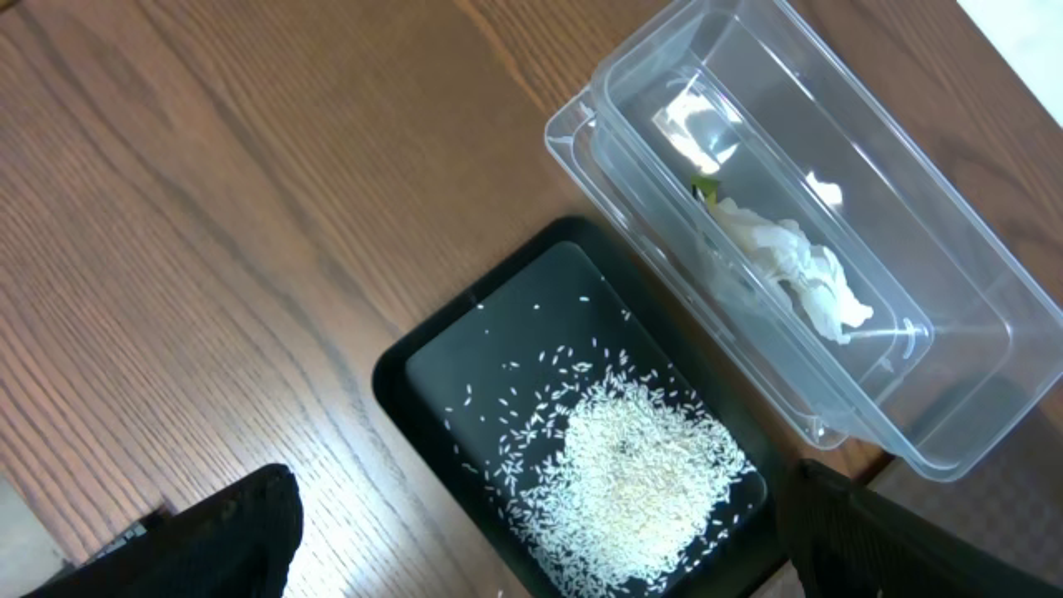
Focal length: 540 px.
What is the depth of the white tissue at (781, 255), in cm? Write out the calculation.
Real span: about 13.4 cm
Opposite edges: (719, 201), (861, 324)
Apparent span = sqrt((861 - 719)^2 + (324 - 201)^2) = 188 px
Distance = focal length * real span / apparent span = 540 * 13.4 / 188 = 38.5 cm
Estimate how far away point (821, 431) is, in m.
0.41
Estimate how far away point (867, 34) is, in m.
0.45
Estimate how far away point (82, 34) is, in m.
0.39
